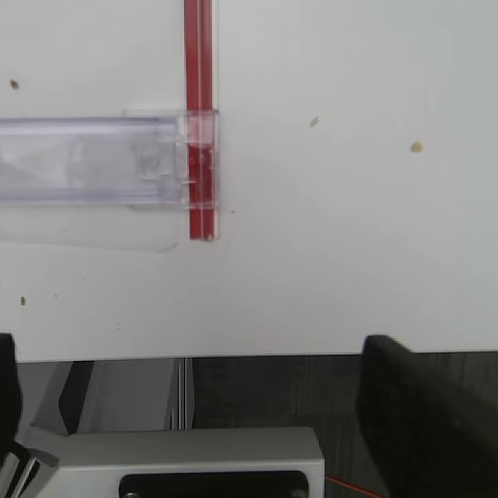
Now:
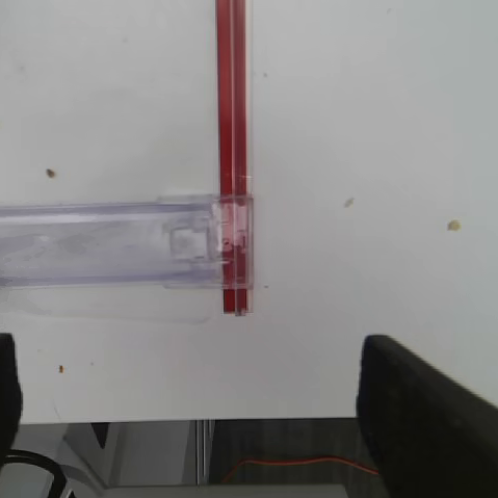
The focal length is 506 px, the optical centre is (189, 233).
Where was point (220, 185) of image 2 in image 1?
[187, 100]
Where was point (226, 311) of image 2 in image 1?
[192, 237]
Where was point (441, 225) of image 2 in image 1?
[403, 147]
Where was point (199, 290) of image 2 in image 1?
[165, 213]
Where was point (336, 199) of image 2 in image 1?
[301, 116]
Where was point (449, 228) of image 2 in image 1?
[412, 150]
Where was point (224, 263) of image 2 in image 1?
[190, 183]
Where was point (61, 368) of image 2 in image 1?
[23, 300]
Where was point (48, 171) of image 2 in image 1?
[12, 82]
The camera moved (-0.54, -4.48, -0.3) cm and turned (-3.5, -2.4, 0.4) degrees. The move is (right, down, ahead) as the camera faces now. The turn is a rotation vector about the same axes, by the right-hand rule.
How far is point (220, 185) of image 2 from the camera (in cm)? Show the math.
Match in image 1: (187, 100)
Lens distortion: small
Corrected for the turn = (187, 100) rotated by (3.5, 2.4, -0.4) degrees = (207, 66)
Parallax in y = 66 - 185 = -119 px
Pixels from centre = 66 - 233 = -167 px
Depth = (focal length * move down - pixels from centre * move ahead) / parallax = (506 * (-4.48) - (-167) * (-0.3)) / (-119) = (-2266.88 - 50.1) / (-119) = -2316.98 / (-119) = 19.5 cm
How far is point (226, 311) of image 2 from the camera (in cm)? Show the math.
Match in image 1: (192, 237)
Lens distortion: small
Corrected for the turn = (192, 237) rotated by (3.5, 2.4, -0.4) degrees = (213, 206)
Parallax in y = 206 - 311 = -105 px
Pixels from centre = 206 - 233 = -27 px
Depth = (focal length * move down - pixels from centre * move ahead) / parallax = (506 * (-4.48) - (-27) * (-0.3)) / (-105) = (-2266.88 - 8.1) / (-105) = -2274.98 / (-105) = 21.7 cm
